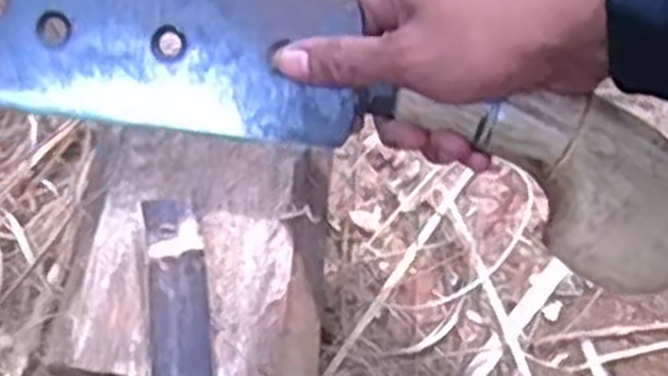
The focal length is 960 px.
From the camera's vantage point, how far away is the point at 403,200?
61.8cm

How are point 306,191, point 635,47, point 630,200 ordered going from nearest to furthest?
point 635,47 < point 630,200 < point 306,191

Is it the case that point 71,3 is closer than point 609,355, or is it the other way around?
point 71,3

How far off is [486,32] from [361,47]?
5.4 cm

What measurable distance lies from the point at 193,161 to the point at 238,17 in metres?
0.08

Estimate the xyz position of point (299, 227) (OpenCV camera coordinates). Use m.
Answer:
(-0.018, 0.020, 0.486)

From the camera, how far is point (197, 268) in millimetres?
446

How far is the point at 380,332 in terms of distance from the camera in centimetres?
58.5

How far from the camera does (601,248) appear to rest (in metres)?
0.43

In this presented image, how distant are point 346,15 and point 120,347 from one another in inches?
7.26

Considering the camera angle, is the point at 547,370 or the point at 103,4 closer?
the point at 103,4

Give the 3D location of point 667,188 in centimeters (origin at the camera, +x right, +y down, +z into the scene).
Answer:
(14.5, 0.0, 42.0)

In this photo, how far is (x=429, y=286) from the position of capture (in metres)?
0.60

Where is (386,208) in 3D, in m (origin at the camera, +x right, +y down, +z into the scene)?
(0.034, 0.013, 0.627)

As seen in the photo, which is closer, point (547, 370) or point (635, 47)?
point (635, 47)

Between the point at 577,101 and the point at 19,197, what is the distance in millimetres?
361

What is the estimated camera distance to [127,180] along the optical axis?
1.588 feet

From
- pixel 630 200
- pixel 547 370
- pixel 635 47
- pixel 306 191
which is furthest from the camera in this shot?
pixel 547 370

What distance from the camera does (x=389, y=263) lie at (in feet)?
2.00

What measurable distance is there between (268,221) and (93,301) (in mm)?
91

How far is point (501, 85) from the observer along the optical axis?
15.59 inches

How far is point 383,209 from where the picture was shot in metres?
0.63
